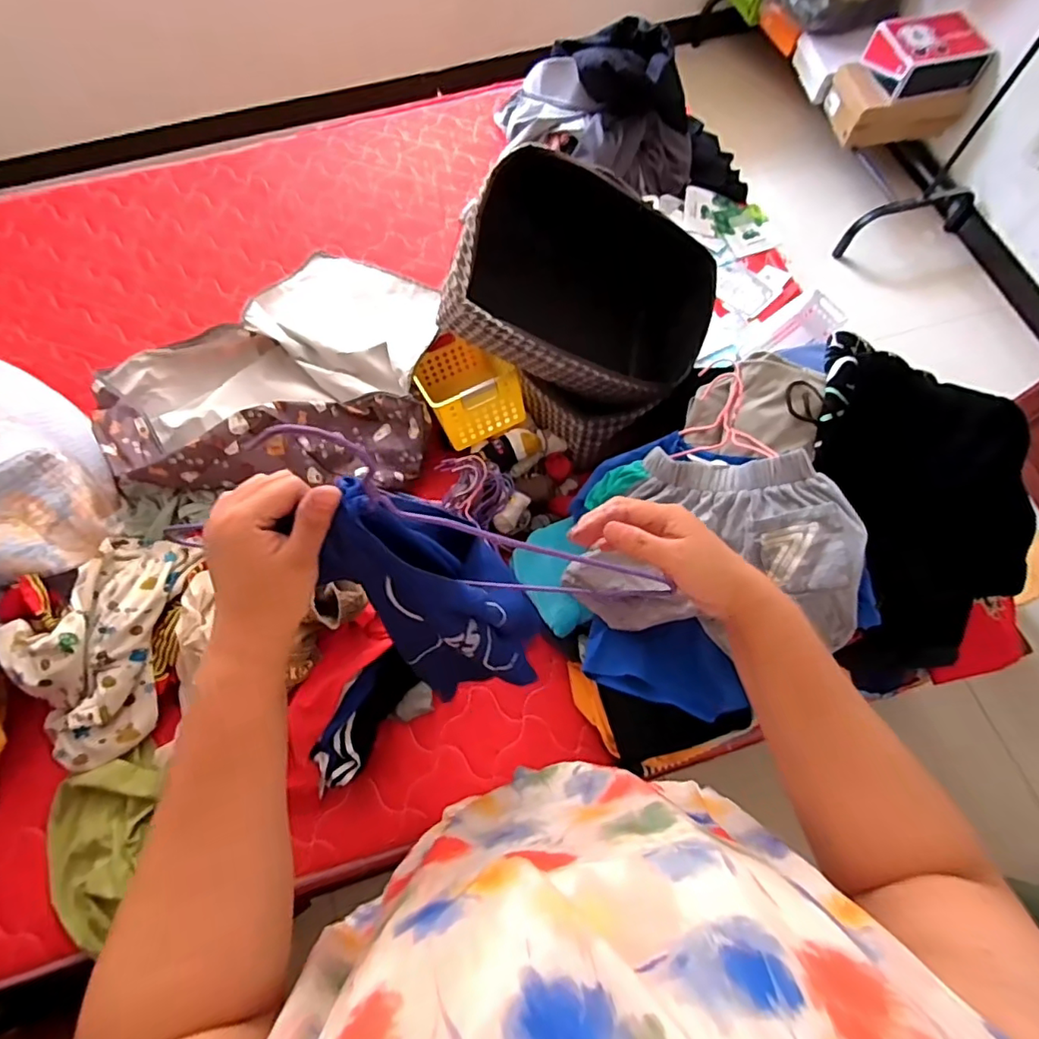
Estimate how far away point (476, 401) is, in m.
1.079
